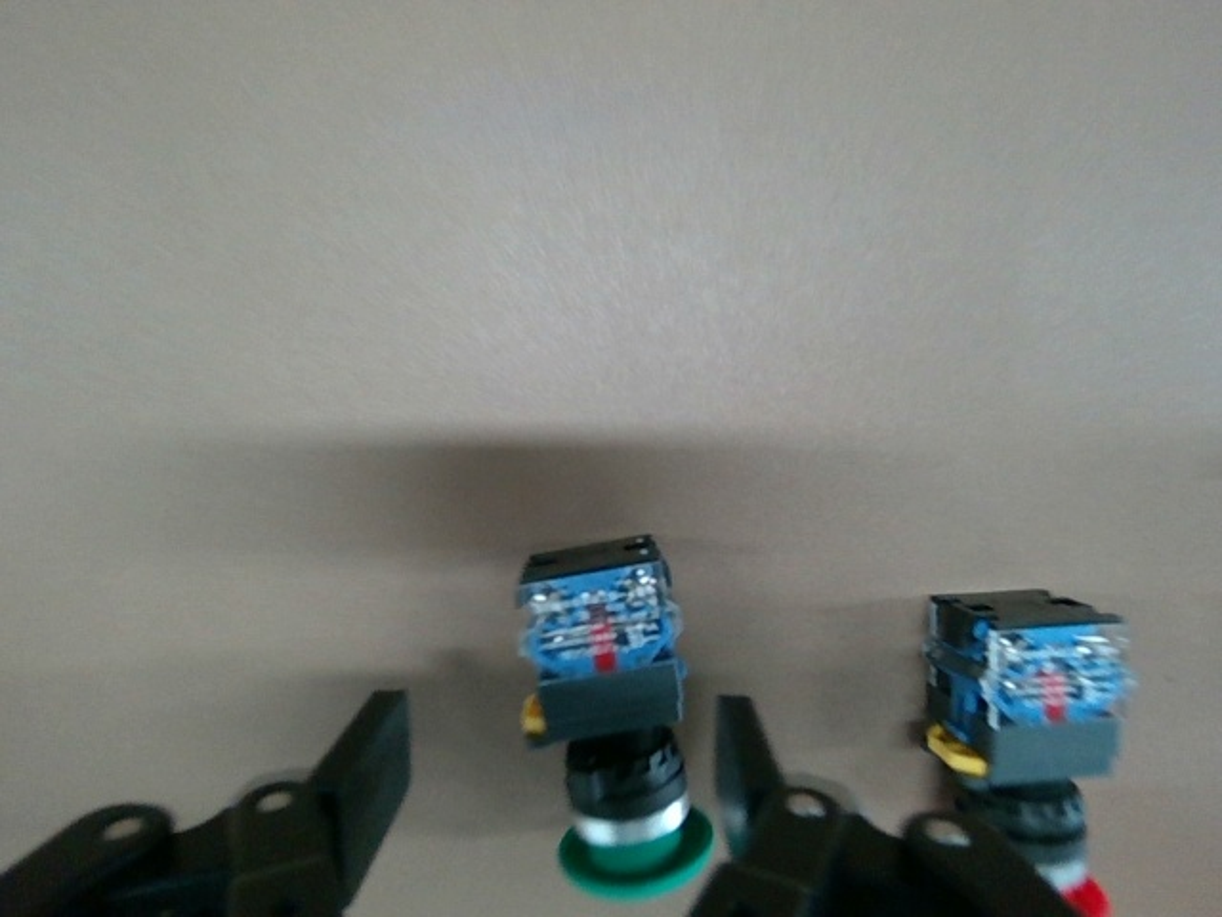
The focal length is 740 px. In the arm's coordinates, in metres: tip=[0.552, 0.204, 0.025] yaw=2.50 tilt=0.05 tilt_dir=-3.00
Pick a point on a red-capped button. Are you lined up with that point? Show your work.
Red-capped button: at (1024, 705)
Where the gripper would land: (567, 720)
Gap right in the picture: about 0.106 m
Gap up in the picture: about 0.000 m
Picture right, in the arm's axes = (cos(yaw), sin(yaw)) = (cos(2.50), sin(2.50)) = (-0.801, 0.598)
Picture up, in the arm's axes = (-sin(yaw), cos(yaw)) = (-0.598, -0.801)
Move = gap right * picture right + gap up * picture up = 0.106 * (-0.801, 0.598) + 0.000 * (-0.598, -0.801) = (-0.085, 0.063) m
New position = tip + move = (0.552, 0.204) + (-0.085, 0.063) = (0.467, 0.267) m
Length of the move = sqrt((-0.085)^2 + 0.063^2) = 0.106 m
Lined up (within 0.02 m)? 0.106 >= 0.02, so no
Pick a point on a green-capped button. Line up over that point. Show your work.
Green-capped button: at (611, 734)
Where the gripper would land: (567, 720)
Gap right in the picture: about 0.010 m
Gap up in the picture: about -0.006 m
Picture right, in the arm's axes = (cos(yaw), sin(yaw)) = (cos(2.50), sin(2.50)) = (-0.801, 0.598)
Picture up, in the arm's axes = (-sin(yaw), cos(yaw)) = (-0.598, -0.801)
Move = gap right * picture right + gap up * picture up = 0.010 * (-0.801, 0.598) + (-0.006) * (-0.598, -0.801) = (-0.004, 0.011) m
New position = tip + move = (0.552, 0.204) + (-0.004, 0.011) = (0.548, 0.215) m
Length of the move = sqrt((-0.004)^2 + 0.011^2) = 0.012 m
Lined up before moving (within 0.02 m)? 0.012 < 0.02, so yes
